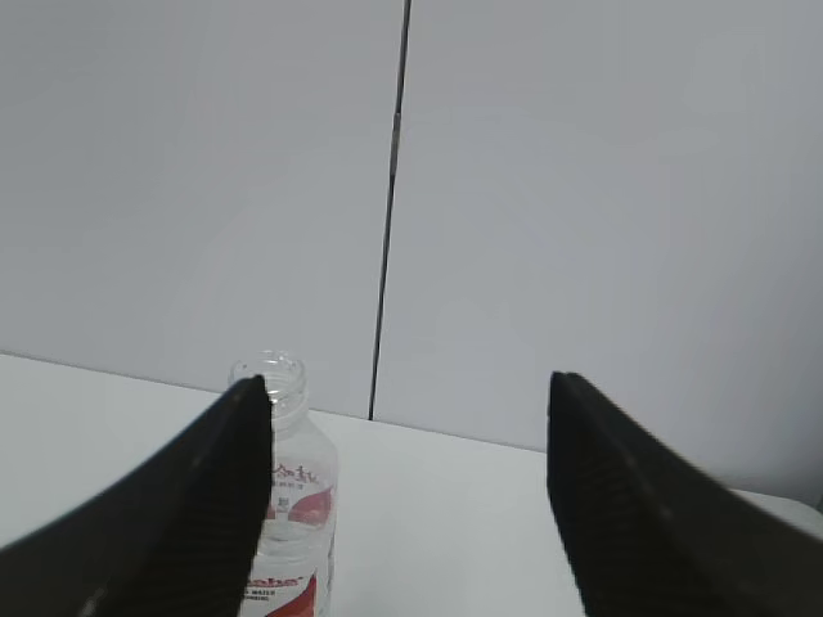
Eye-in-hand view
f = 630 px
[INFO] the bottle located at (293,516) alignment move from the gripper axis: Left: 46 mm; down: 121 mm.
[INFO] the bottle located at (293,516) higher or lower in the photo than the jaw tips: Lower.
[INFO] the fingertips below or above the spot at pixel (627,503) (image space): Above.
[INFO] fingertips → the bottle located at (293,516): 163 mm.
